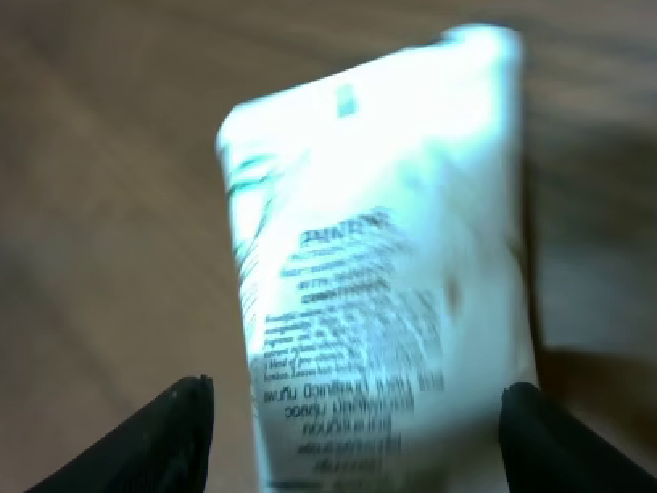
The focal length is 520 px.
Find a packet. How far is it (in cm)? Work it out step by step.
Pixel: (371, 155)
Edge pixels: (239, 275), (524, 263)
Apparent size = √((524 - 239)² + (275 - 263)²) = 285 px
Actual size ≈ 6.1 cm
Depth = focal length · actual size / apparent size = 520 · 6.1 / 285 = 11.1 cm
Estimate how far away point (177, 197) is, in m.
0.171
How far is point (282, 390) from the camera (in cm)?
9.6
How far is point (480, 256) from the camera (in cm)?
10.7
